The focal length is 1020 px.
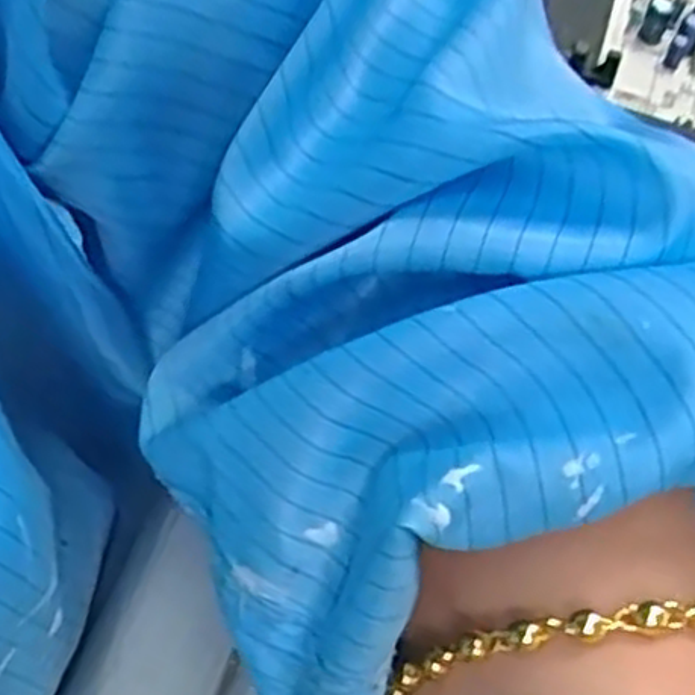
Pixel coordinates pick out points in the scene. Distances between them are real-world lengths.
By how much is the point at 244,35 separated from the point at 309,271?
1.87 inches

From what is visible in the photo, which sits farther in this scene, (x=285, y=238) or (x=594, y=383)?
(x=285, y=238)

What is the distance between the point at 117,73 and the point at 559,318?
0.284 ft

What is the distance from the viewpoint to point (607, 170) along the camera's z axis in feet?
0.539

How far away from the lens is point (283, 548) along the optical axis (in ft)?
0.564

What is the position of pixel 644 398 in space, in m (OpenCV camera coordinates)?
(0.042, 0.007, 0.144)

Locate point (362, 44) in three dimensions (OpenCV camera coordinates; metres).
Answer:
(0.003, -0.056, 0.196)

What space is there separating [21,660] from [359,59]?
133mm

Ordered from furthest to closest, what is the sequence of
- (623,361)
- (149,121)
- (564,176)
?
1. (149,121)
2. (564,176)
3. (623,361)

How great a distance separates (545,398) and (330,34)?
0.077 meters

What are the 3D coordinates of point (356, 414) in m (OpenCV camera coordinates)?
(0.002, 0.011, 0.166)

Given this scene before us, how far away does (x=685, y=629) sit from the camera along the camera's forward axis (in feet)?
0.491

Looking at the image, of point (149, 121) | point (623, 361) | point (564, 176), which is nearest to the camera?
point (623, 361)

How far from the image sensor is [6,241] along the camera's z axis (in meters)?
0.194

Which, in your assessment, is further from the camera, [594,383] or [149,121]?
[149,121]

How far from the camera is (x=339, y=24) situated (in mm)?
185

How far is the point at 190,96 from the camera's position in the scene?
193mm

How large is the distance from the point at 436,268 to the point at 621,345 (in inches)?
1.35

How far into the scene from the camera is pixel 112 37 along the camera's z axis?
176mm

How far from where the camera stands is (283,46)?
0.635 feet

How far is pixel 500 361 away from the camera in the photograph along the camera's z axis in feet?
0.516

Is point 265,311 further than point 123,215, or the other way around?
point 123,215

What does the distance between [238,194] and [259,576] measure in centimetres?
6.7
